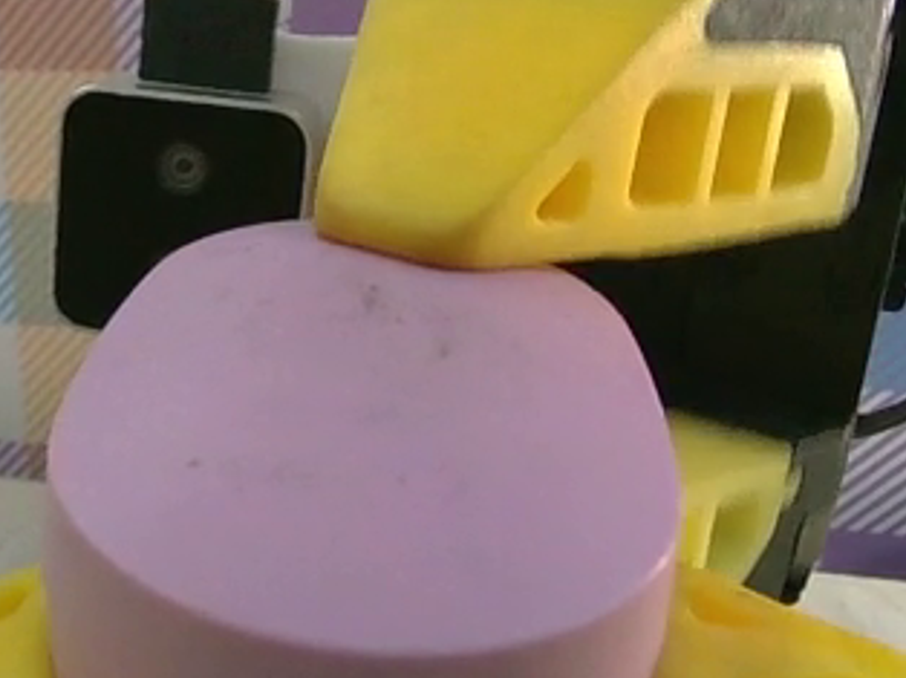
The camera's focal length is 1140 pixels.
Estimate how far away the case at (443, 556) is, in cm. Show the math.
Real size: about 3.7 cm
Edges: (44, 556), (673, 556)
Size in the image = 673 - 44 = 629 px
Depth = focal length * real size / size in the image = 1140 * 3.7 / 629 = 6.7 cm
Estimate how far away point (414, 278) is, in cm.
8.6
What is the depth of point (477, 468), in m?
0.07
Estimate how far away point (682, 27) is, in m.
0.10
